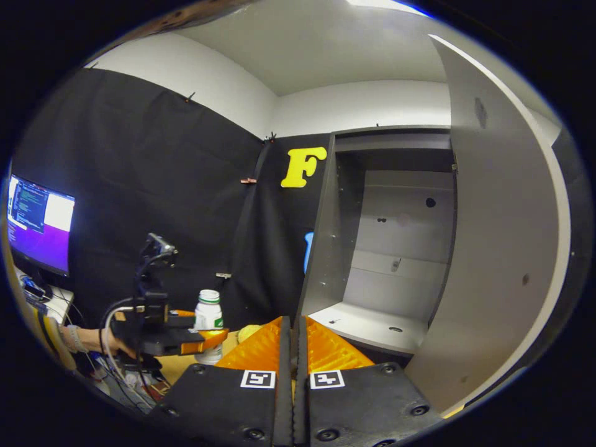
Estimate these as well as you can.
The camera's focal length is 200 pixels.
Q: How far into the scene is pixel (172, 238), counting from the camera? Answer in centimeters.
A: ~91.1 cm
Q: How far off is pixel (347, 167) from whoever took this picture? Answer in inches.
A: ~24.9 in
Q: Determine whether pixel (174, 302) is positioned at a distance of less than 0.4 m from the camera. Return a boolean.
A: false
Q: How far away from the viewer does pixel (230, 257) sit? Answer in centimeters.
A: ~117.4 cm
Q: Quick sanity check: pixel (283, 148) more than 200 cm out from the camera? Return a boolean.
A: false
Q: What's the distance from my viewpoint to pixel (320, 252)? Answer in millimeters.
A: ~544 mm
